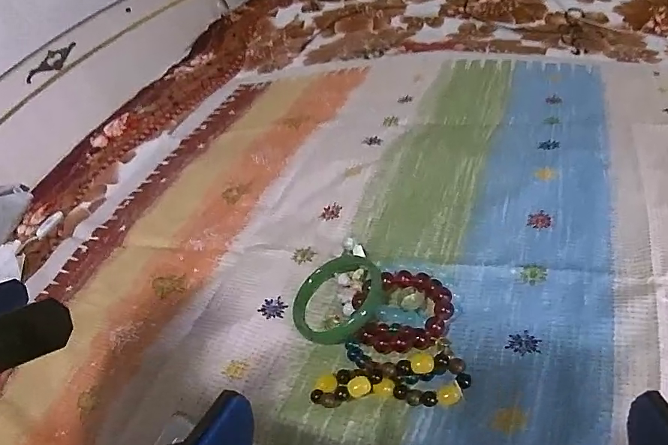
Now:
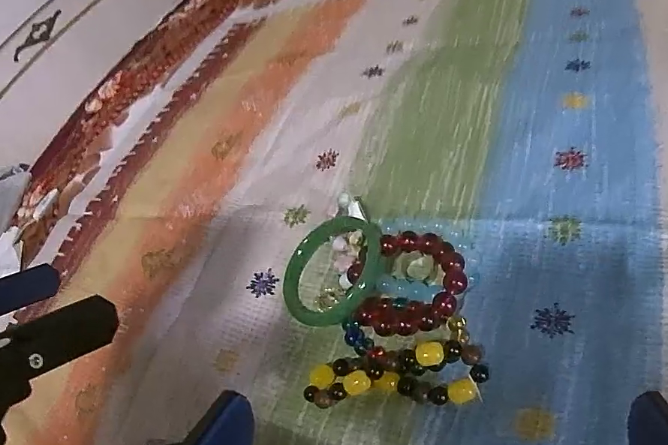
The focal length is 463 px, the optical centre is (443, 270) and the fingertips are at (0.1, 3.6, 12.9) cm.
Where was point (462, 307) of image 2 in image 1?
[448, 332]
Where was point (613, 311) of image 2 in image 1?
[573, 336]
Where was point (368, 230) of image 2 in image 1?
[369, 268]
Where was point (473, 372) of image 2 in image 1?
[458, 379]
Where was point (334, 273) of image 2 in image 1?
[338, 303]
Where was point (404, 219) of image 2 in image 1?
[399, 263]
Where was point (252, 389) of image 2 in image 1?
[260, 394]
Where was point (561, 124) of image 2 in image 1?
[532, 192]
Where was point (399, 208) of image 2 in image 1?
[395, 255]
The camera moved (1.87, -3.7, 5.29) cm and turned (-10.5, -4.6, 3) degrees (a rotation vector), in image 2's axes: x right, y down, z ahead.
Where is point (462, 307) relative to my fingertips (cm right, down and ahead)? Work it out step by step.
Same point in image 1: (448, 332)
Lens distortion: small
Corrected for the turn = (448, 332) rotated by (10.5, 4.6, -3) degrees = (486, 246)
Disparity in y = 246 - 307 = -61 px
Pixels from centre = 246 - 270 = -24 px
Depth = (focal length · move down - pixels from centre · move ahead) / disparity = (463 · (-3.7) - (-24) · 5.29) / (-61) = (-1713.1 - (-126.96)) / (-61) = -1586.14 / (-61) = 26.0 cm
Right of the camera = (x - centre x) · depth / focal length = (462 - 443) · 26.0 / 463 = 1.1 cm
Down from the camera = (y - centre y) · depth / focal length = (307 - 270) · 26.0 / 463 = 2.1 cm
From the fingertips = (right, down, depth) - fingertips = (1.1, 2.1, 26.0) - (0.1, 3.6, 12.9) = (1.0, -1.5, 13.1) cm
Between the fingers? no
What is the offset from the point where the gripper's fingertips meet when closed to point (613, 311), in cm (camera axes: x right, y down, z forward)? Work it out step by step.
Same point in image 1: (573, 336)
Lens distortion: small
Corrected for the turn = (573, 336) rotated by (10.5, 4.6, -3) degrees = (614, 243)
Disparity in y = 243 - 311 = -68 px
Pixels from centre = 243 - 270 = -27 px
Depth = (focal length · move down - pixels from centre · move ahead) / disparity = (463 · (-3.7) - (-27) · 5.29) / (-68) = (-1713.1 - (-142.83)) / (-68) = -1570.27 / (-68) = 23.1 cm
Right of the camera ≈ 8.9 cm
Down from the camera ≈ 2.2 cm
From the fingertips = (right, down, depth) - fingertips = (8.9, 2.2, 23.1) - (0.1, 3.6, 12.9) = (8.8, -1.4, 10.2) cm
Between the fingers? no
